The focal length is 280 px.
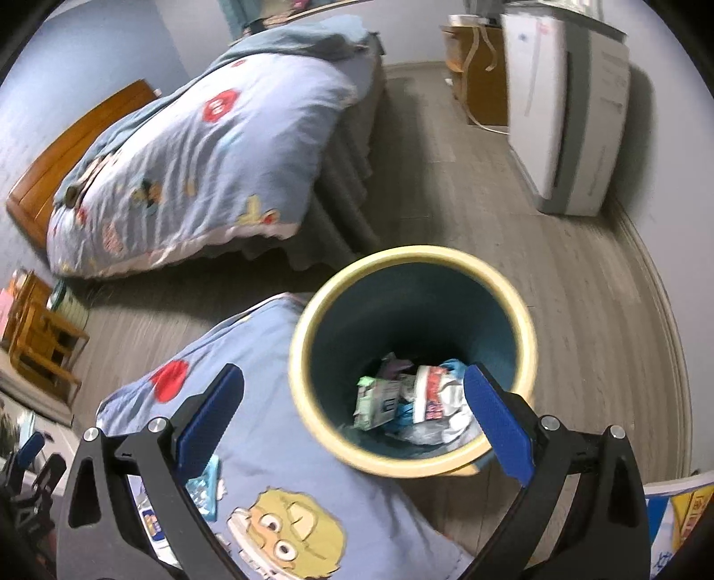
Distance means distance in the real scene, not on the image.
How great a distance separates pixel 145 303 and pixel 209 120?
862 mm

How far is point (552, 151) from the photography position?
1.584 feet

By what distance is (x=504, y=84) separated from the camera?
76.9cm

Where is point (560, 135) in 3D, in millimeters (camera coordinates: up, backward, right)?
(376, -432, 495)

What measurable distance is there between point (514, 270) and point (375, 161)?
0.68 metres

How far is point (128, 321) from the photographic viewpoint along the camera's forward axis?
2.820ft

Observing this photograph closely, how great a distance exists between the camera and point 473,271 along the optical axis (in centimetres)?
29.6

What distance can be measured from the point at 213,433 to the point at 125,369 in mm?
1045

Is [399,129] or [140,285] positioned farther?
[399,129]

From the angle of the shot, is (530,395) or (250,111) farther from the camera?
(250,111)

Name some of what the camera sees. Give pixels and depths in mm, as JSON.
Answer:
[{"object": "round trash bin", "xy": [308, 357], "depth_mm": 295}, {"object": "wood floor", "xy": [446, 179], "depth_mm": 813}]

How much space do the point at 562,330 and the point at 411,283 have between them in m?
0.39

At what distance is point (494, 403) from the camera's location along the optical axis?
0.271ft

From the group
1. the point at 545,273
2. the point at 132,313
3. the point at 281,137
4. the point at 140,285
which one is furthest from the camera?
the point at 140,285

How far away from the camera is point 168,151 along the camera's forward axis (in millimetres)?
414

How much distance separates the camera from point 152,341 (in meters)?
0.75

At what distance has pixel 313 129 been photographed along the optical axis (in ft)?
1.01

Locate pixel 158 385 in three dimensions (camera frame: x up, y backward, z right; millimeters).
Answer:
(-149, -341, -313)
